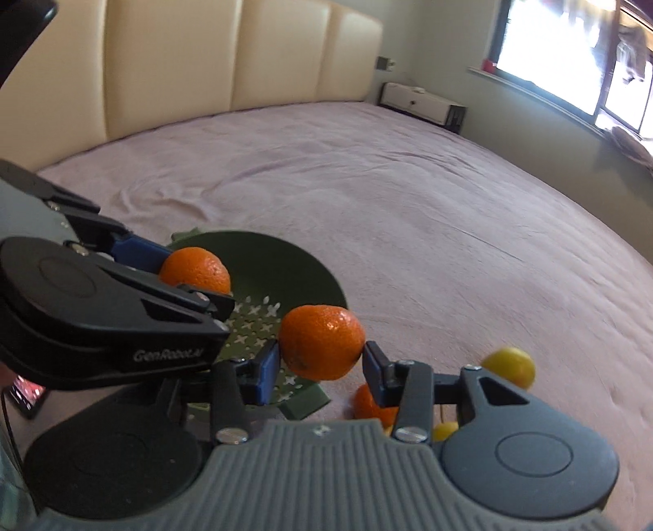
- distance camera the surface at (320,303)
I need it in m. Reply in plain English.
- The surface at (320,303) sits about 0.294 meters away.
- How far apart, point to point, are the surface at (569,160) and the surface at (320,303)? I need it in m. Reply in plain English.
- They're about 2.132 meters apart.
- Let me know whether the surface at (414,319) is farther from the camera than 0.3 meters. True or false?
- true
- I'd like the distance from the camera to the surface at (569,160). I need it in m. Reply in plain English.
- Depth: 1.416 meters.
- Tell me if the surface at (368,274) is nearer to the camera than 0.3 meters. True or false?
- false
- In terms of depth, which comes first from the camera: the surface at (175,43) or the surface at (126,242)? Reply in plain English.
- That would be the surface at (126,242).
